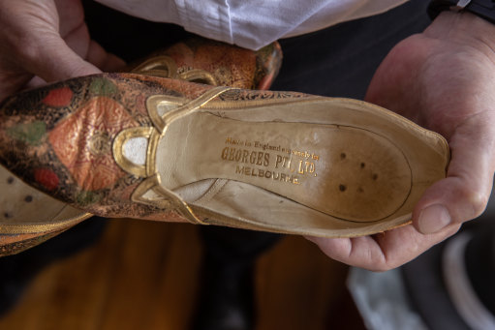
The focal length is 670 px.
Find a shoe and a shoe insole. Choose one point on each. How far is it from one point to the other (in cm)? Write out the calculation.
Shoe: pixel (213, 64), depth ≈ 39.0 cm
Shoe insole: pixel (290, 163), depth ≈ 36.4 cm
Gap across the image ≈ 7.2 cm
Depth gap = 39.0 − 36.4 = 2.6 cm
Total distance = √(gap across the image² + depth gap²) = √(7.2² + 2.6²) = 7.7 cm
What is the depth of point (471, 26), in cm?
35.9
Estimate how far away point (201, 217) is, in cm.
33.7
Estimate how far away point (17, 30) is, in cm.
33.1
